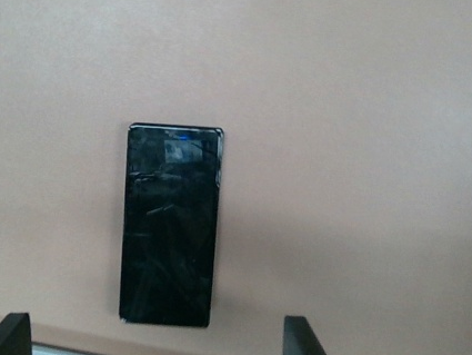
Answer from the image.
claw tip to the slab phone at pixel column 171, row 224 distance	165 millimetres
